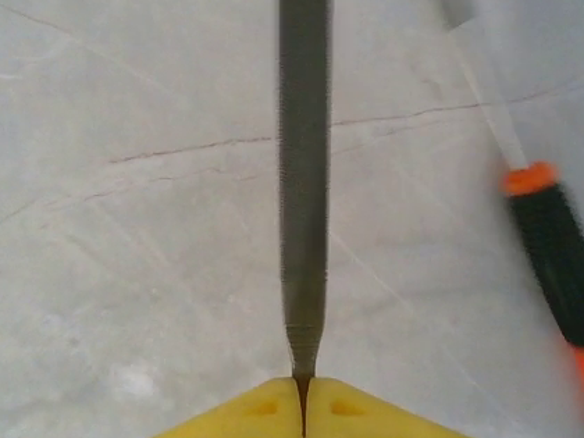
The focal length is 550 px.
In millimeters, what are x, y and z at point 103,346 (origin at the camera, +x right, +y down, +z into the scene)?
(-47, 32, 138)

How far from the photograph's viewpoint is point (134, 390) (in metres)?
0.14

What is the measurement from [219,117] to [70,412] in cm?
8.6

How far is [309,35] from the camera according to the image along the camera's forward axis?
11.8 centimetres

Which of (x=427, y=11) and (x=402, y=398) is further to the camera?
(x=402, y=398)

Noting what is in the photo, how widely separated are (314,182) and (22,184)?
67 mm

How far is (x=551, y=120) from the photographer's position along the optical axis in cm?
12.4

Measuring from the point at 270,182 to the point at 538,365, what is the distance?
84 mm

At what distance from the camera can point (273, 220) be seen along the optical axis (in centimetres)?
12.9

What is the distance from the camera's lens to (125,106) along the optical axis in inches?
4.79

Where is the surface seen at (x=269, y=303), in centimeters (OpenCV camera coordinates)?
(-0.6, 2.1, 13.5)

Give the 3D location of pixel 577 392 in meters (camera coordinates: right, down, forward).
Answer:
(0.076, 0.046, 0.144)

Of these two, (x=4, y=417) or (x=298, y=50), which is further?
(x=4, y=417)

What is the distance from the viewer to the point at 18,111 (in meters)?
0.12

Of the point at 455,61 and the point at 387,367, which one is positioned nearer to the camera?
the point at 455,61

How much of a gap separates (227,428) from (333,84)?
0.254 feet

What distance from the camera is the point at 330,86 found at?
4.77 inches

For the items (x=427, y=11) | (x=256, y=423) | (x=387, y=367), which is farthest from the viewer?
(x=387, y=367)

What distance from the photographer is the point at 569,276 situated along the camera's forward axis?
0.12 meters

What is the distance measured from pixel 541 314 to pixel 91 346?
11.4cm

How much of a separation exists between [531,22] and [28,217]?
12.3cm

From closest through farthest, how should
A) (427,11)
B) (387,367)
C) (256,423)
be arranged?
(256,423)
(427,11)
(387,367)

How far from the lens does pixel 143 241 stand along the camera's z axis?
130 millimetres
